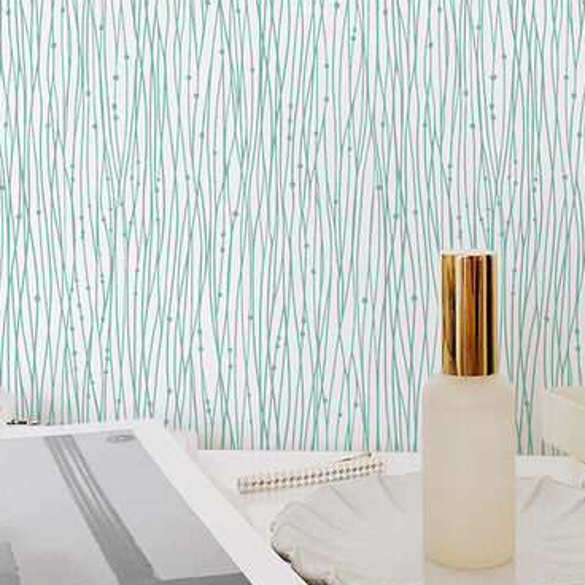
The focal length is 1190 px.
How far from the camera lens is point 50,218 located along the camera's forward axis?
1029 millimetres

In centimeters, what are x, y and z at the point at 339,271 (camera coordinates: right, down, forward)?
(4, -2, 101)

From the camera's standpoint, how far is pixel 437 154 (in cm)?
99

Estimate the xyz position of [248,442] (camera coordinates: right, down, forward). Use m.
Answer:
(-0.04, 0.13, 1.04)

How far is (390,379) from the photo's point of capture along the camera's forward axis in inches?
40.1

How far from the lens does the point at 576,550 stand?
0.64 m

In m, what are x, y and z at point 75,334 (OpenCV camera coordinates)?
(-0.19, 0.04, 1.04)

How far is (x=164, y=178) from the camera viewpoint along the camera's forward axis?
1015mm

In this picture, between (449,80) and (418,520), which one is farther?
(449,80)

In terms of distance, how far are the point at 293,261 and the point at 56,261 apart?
203mm

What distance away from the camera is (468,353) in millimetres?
607

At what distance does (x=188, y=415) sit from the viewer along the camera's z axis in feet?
3.41

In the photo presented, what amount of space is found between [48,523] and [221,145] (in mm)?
441

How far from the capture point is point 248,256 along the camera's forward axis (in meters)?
1.02

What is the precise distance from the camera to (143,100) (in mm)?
1009

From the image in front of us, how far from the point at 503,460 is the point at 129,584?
20cm

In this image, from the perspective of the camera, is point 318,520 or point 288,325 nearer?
point 318,520

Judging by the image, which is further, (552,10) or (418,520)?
(552,10)

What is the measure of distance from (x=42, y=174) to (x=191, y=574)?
1.75 feet

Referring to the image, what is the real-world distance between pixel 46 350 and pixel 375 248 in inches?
11.7
